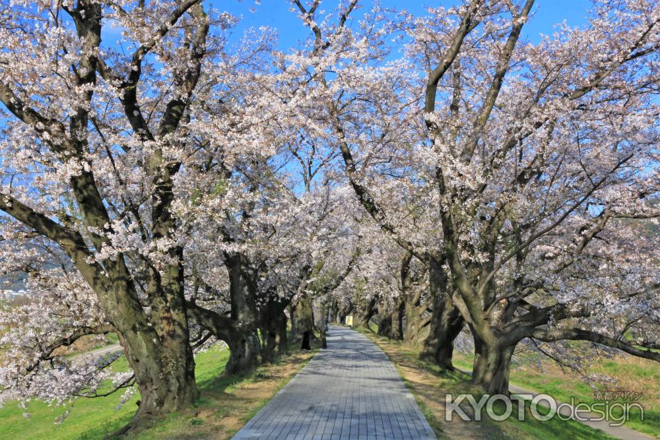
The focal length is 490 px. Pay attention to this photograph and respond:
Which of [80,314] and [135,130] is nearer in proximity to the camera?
[135,130]

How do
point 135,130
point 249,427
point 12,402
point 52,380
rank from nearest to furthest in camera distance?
point 249,427 → point 135,130 → point 52,380 → point 12,402

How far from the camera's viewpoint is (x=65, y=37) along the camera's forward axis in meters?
8.05

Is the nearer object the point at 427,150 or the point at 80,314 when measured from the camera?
the point at 427,150

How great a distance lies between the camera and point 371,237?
69.7 feet

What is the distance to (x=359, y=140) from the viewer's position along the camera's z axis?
520 inches

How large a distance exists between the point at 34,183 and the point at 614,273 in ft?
41.3

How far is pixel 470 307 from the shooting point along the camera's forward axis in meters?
11.5

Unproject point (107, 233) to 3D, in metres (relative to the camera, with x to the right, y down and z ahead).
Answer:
(-3.91, 0.23, 8.56)

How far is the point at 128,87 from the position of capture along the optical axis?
9086mm

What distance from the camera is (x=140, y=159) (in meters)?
10.5

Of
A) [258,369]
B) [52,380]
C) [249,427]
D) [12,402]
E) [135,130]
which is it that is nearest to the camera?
[249,427]

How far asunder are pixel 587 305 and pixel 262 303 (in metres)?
11.6

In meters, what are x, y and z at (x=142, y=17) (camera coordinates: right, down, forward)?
(-3.67, -3.97, 9.57)

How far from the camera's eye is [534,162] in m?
11.0

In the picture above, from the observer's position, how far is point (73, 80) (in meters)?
8.39

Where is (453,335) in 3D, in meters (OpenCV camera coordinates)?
(4.67, 4.36, 18.41)

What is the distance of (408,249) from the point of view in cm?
1194

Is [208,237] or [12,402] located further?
[12,402]

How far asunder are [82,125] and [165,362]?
15.0 feet

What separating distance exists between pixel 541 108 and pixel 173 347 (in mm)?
9210

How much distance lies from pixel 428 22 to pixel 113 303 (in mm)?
9437

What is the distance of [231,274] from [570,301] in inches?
364
